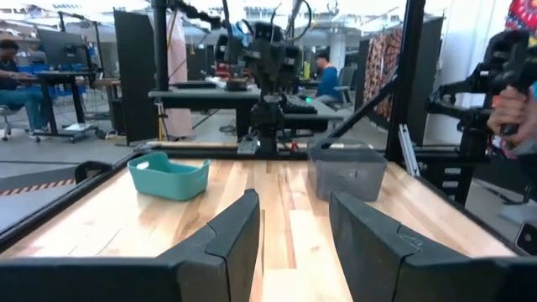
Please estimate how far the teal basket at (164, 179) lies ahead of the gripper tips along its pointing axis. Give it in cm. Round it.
36 centimeters
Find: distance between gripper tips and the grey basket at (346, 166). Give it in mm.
420 millimeters
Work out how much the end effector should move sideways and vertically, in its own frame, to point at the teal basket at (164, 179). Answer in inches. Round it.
8 inches to the left; 6 inches down
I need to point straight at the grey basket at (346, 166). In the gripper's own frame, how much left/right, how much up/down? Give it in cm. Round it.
13 centimeters to the right; 14 centimeters down
